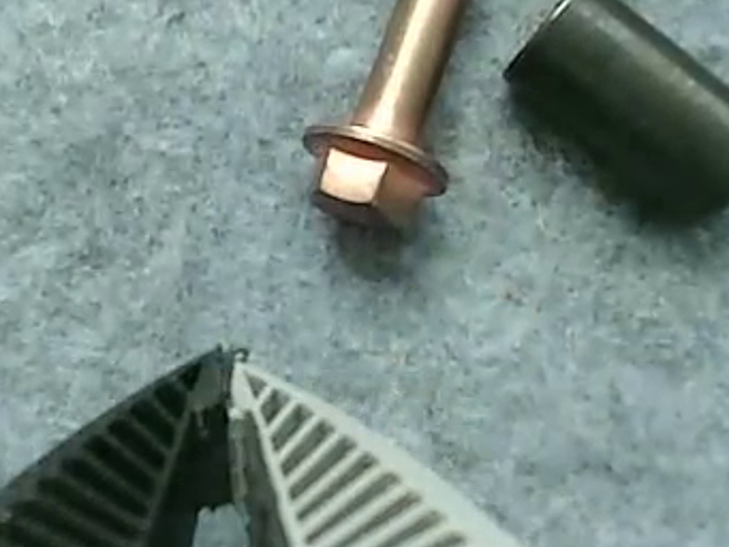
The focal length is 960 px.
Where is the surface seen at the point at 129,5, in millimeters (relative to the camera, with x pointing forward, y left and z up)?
(140, 35, 40)

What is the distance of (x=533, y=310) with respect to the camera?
5.58 inches

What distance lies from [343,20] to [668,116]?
4.8 centimetres

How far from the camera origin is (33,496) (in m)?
0.10

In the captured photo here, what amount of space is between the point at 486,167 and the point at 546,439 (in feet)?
0.13

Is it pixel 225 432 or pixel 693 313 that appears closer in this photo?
pixel 225 432

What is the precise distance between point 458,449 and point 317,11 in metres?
0.07

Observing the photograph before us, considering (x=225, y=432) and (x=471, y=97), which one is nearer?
(x=225, y=432)

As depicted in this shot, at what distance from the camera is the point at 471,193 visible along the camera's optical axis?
14.2 cm

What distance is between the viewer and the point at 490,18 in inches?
5.67

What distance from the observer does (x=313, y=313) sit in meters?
0.14

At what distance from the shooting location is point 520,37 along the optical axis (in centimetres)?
14.4

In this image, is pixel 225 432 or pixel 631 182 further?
pixel 631 182

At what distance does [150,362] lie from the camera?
138mm

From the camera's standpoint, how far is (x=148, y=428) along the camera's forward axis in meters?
0.11

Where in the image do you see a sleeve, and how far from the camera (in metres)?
(644, 101), 0.130 metres

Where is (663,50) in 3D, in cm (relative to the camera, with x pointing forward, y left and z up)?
(13.1, -4.0, 3.0)
